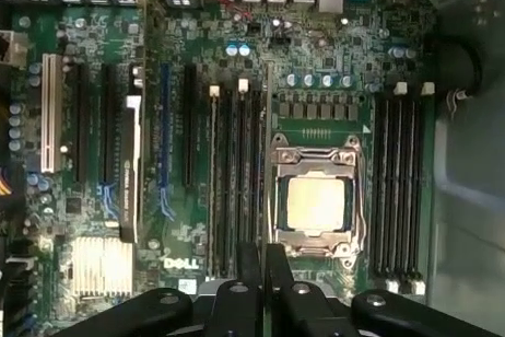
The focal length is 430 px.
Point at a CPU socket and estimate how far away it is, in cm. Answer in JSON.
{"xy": [317, 211], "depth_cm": 32.1}
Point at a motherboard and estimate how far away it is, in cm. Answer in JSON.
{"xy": [176, 136], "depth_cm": 32.5}
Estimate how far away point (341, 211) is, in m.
0.322
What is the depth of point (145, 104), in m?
0.257
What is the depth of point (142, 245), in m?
0.327
